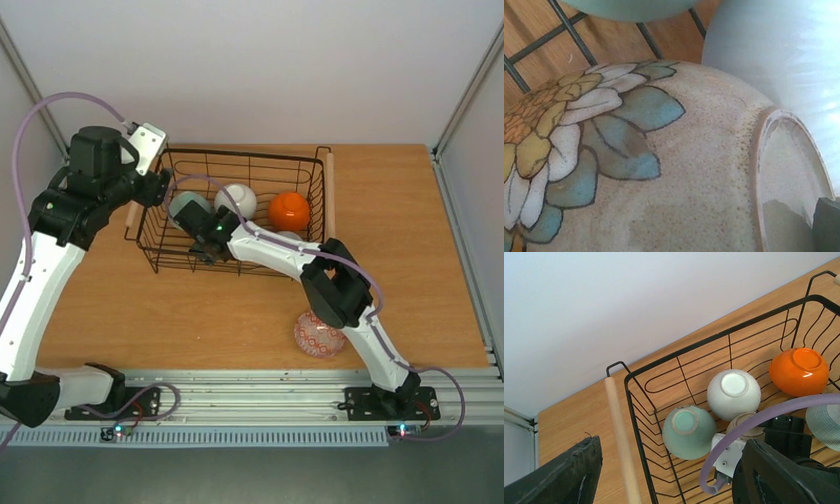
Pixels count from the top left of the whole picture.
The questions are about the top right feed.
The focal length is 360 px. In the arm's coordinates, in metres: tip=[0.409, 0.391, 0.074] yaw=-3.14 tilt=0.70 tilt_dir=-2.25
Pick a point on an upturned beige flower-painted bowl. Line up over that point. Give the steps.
Upturned beige flower-painted bowl: at (656, 188)
Where the gripper would land: (645, 221)
Offset right in the picture ≈ -0.012 m (measured parallel to the ground, though from here the point appears right of the landing spot)
Offset up in the picture ≈ 0.013 m
Picture right, in the arm's axes = (cos(yaw), sin(yaw)) = (cos(-3.14), sin(-3.14)) = (-1.000, -0.002)
Picture up, in the arm's axes = (-sin(yaw), cos(yaw)) = (0.002, -1.000)
Move = offset right · picture right + offset up · picture up = -0.012 · (-1.000, -0.002) + 0.013 · (0.002, -1.000) = (0.012, -0.013) m
Goal = tip + move = (0.409, 0.391) + (0.012, -0.013) = (0.421, 0.378) m
Length of the move = √(0.012² + (-0.013)²) = 0.018 m
Lined up before moving (within 0.02 m)? 0.018 < 0.02, so yes
